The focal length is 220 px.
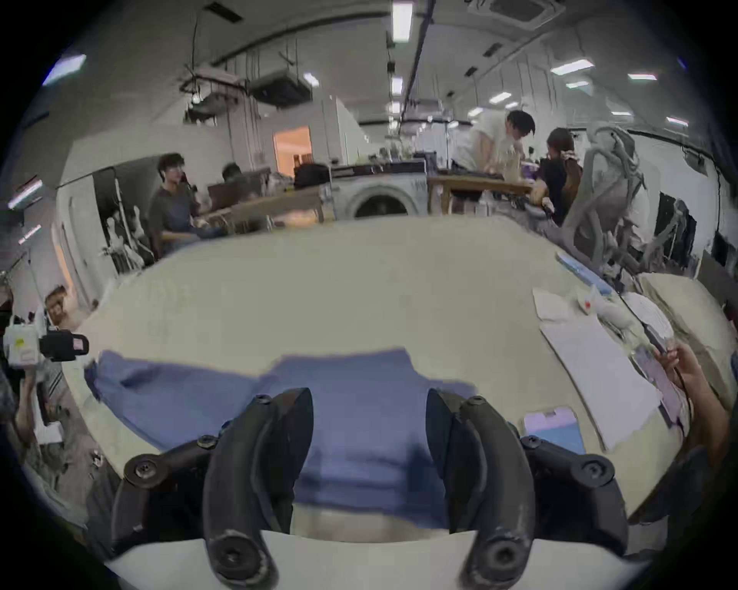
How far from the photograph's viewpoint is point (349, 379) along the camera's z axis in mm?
243

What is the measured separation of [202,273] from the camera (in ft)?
2.09

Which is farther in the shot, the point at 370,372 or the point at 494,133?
the point at 494,133

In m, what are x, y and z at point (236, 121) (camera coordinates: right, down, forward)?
(-3.580, -4.695, 3.942)

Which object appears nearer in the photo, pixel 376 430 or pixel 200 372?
pixel 376 430

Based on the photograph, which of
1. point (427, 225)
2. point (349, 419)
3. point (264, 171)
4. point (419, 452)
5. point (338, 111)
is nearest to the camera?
point (419, 452)

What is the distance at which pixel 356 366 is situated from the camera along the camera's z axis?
0.26 meters

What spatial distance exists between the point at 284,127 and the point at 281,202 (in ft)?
18.69

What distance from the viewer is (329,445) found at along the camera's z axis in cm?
17.2

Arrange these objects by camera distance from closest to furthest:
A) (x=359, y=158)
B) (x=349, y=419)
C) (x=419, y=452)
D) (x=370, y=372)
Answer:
(x=419, y=452), (x=349, y=419), (x=370, y=372), (x=359, y=158)

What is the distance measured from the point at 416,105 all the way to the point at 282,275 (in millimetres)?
8652

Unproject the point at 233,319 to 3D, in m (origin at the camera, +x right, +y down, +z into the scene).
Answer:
(-0.264, 0.048, 0.375)

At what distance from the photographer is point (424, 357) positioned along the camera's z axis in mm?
265

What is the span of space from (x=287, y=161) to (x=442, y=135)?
5.34 m

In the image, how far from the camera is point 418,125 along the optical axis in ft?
20.12

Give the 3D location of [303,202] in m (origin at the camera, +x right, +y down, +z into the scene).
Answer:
(-0.404, -0.572, 1.227)

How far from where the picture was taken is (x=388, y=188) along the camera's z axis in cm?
122.0

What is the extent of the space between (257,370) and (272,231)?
99.7 cm

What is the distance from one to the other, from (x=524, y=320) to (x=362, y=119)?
8.48 meters

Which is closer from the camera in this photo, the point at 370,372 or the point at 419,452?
the point at 419,452

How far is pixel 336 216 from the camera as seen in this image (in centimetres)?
133.2

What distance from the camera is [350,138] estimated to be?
5.79 m

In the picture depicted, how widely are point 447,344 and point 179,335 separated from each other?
50.0cm
